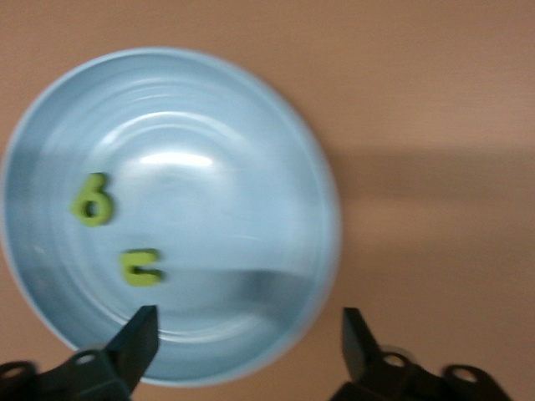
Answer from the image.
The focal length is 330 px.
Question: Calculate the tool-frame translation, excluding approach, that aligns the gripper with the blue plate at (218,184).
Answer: left 2.2cm and up 7.1cm

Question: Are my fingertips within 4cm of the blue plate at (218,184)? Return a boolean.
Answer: false

